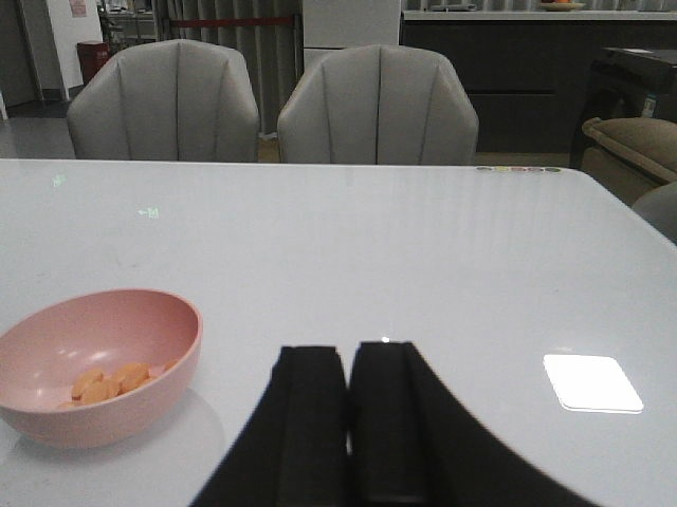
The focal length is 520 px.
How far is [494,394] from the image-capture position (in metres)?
0.38

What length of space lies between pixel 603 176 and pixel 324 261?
4.007ft

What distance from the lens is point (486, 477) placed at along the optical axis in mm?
73

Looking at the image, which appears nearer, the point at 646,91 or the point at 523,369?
the point at 523,369

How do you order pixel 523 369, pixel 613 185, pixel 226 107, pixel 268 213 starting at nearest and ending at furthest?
pixel 523 369 < pixel 268 213 < pixel 226 107 < pixel 613 185

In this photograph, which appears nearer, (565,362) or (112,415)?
(112,415)

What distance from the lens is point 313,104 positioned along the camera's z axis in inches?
49.30

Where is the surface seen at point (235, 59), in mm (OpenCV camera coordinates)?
(-253, -460, 1324)

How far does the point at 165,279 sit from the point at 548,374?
371mm

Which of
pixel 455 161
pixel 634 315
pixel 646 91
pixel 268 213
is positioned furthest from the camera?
pixel 646 91

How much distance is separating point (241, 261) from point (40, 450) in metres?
0.28

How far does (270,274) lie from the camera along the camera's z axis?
549 millimetres

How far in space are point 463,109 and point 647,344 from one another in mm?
840

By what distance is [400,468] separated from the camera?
8.4 cm

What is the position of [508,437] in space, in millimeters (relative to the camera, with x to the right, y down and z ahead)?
(114, 129, 345)

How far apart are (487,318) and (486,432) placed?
1.340 feet

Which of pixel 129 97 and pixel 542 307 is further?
pixel 129 97

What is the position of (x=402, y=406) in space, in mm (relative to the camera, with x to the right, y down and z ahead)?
(13, 31, 98)

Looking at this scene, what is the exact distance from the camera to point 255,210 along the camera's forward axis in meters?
0.72

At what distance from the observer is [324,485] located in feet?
0.25

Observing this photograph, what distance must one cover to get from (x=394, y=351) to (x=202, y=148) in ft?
4.33

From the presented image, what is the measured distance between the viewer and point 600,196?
76.2 cm

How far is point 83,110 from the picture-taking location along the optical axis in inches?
49.88
